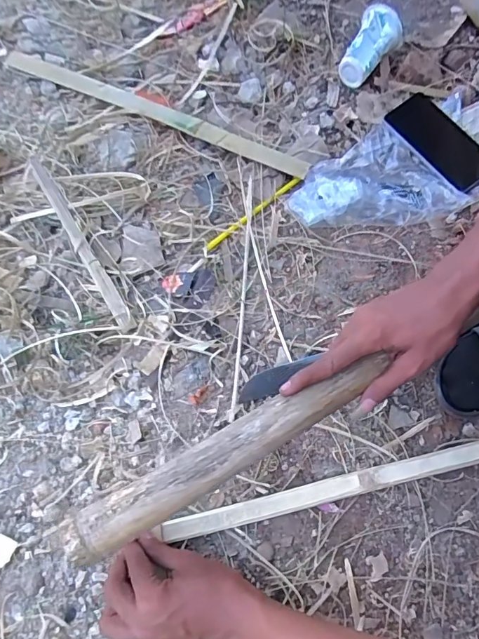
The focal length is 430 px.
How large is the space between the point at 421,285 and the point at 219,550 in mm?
318

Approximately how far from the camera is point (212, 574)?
13.63 inches

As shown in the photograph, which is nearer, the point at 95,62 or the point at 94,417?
the point at 94,417

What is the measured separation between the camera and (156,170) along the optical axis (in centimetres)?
65.0

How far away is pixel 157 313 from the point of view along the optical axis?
53.7cm

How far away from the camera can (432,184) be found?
61.1 centimetres

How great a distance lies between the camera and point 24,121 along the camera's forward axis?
71.3 centimetres

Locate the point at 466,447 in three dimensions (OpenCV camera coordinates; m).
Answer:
(0.240, 0.136, 0.408)

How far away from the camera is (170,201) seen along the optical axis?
0.619 m

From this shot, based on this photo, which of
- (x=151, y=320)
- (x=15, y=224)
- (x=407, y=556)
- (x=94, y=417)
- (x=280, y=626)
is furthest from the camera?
(x=15, y=224)

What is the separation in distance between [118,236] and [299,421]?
1.175 ft

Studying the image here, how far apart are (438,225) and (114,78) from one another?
530 millimetres

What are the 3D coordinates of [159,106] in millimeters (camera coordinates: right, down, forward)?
(-105, -296, 693)

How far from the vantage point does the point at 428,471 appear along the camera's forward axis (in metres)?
0.402

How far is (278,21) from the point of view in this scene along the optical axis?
748 millimetres

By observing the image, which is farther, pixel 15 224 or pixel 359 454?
pixel 15 224

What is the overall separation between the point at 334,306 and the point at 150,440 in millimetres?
264

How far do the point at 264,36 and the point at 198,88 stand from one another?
0.451ft

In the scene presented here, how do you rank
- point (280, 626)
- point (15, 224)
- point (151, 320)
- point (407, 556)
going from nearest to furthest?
point (280, 626) → point (407, 556) → point (151, 320) → point (15, 224)

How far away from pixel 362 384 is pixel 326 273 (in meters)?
0.217

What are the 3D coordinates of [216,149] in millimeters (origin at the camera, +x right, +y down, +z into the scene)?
(-23, -231, 663)

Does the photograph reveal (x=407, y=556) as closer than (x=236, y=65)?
Yes

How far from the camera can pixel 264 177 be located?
0.630 metres
